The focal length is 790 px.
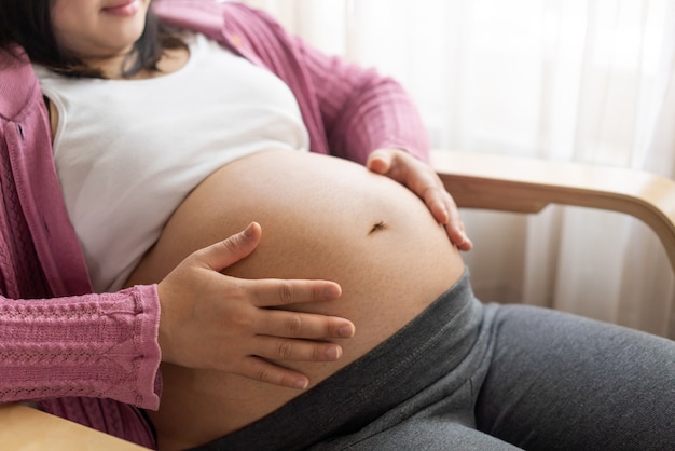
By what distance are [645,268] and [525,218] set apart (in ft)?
0.87

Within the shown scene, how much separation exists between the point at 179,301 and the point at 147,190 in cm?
23

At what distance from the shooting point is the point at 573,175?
1.32m

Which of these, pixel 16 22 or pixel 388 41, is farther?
pixel 388 41

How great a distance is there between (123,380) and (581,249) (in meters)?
1.03

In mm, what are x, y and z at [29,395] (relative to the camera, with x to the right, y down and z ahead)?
(-367, 202, 938)

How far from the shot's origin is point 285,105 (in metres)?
1.33

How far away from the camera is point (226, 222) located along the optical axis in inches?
42.8

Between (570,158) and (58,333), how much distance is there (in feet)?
3.45

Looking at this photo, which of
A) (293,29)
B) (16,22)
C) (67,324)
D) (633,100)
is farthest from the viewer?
(293,29)

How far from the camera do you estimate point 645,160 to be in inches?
57.9

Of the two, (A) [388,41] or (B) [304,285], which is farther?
(A) [388,41]

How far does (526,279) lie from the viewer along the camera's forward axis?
1698 millimetres

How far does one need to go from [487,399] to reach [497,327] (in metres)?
0.14

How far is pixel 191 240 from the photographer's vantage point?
1089 mm

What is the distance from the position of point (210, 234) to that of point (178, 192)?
0.35 feet

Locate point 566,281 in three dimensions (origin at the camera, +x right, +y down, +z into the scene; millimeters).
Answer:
(477, 116, 1641)

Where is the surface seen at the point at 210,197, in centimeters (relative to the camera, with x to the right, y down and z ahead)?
(-18, -4, 113)

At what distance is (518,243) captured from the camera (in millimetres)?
1741

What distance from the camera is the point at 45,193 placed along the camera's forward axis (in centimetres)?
108

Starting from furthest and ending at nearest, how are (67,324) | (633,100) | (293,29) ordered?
(293,29) → (633,100) → (67,324)

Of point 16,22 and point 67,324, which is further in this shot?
point 16,22

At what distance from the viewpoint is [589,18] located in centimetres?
142
